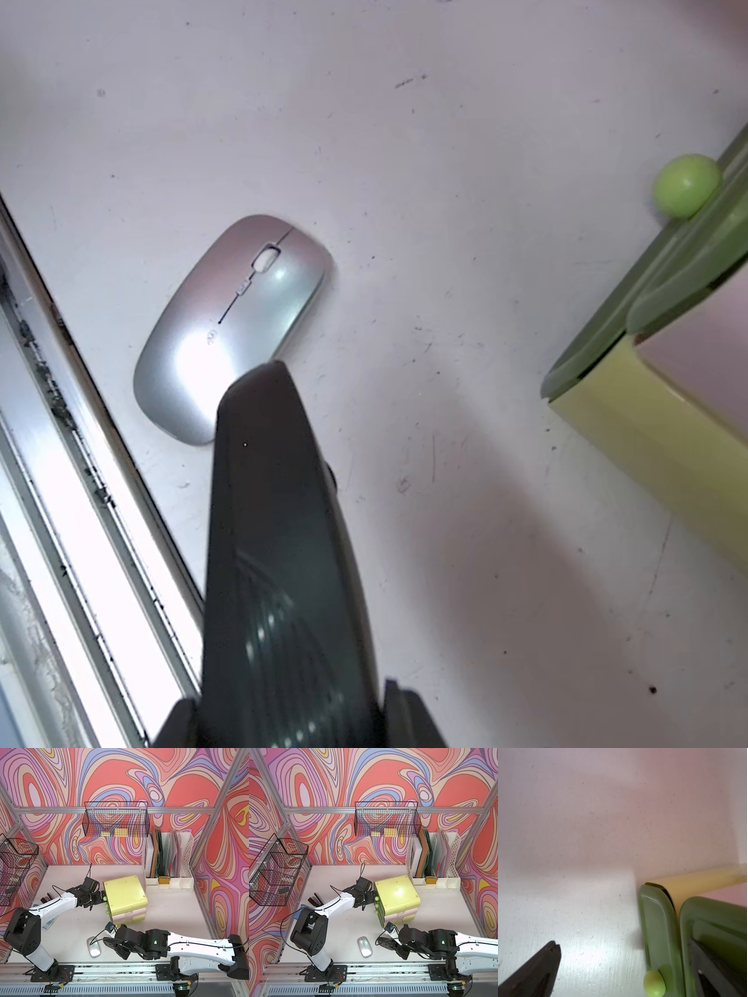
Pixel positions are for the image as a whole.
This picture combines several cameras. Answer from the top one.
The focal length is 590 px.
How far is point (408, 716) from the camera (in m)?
0.085
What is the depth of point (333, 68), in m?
0.320
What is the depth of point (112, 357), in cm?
29.4
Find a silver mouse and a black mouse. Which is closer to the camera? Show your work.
Silver mouse: pixel (234, 323), depth ≈ 26.8 cm
Black mouse: pixel (288, 577), depth ≈ 9.2 cm
Depths: 9.2 < 26.8
Answer: black mouse
